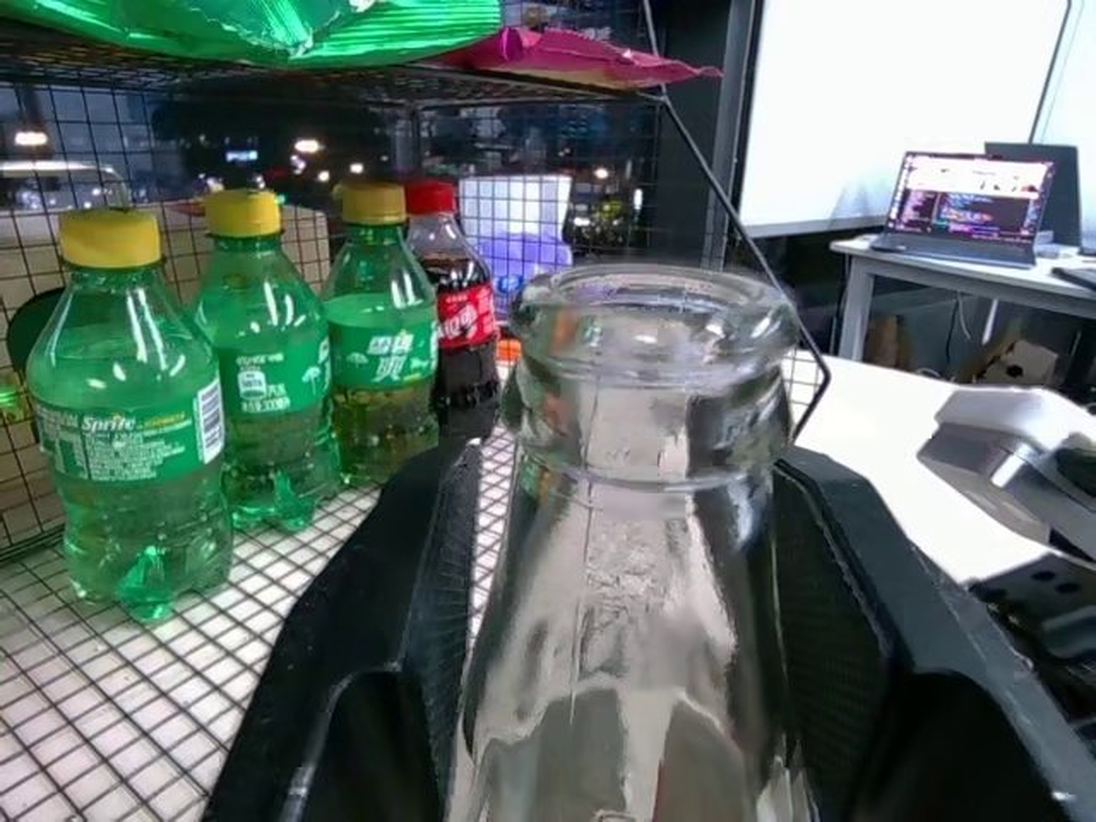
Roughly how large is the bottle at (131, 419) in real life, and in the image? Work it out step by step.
Physical size ≈ 16.1 cm
Opposite edges: (88, 211), (171, 607)
Size in the image = sqrt((171 - 88)^2 + (607 - 211)^2) = 405 px
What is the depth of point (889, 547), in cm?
7.1
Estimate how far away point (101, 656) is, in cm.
26.1
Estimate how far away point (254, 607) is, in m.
0.29
